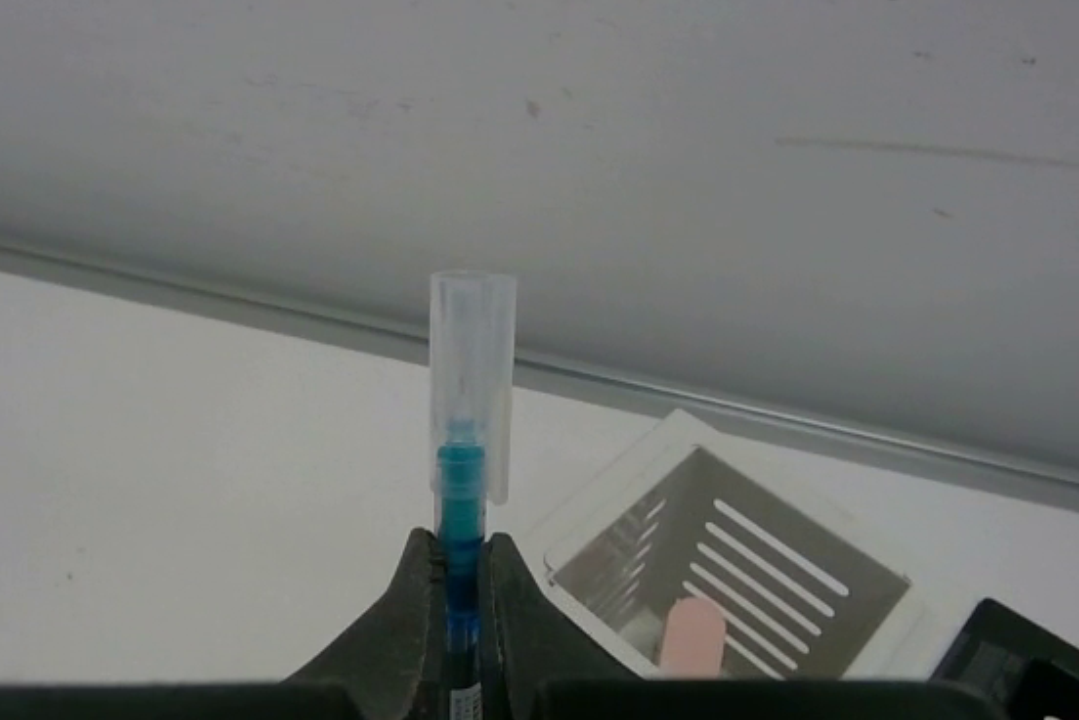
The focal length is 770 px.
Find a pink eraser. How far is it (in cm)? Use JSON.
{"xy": [692, 636], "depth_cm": 27.6}
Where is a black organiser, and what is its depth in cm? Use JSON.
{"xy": [1033, 695], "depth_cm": 20.8}
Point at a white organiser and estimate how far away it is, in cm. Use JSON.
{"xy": [606, 525], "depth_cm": 23.2}
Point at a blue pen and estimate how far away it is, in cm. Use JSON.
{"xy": [462, 480], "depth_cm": 13.9}
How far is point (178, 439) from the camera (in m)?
0.435
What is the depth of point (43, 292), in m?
0.535
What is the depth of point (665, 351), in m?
0.493
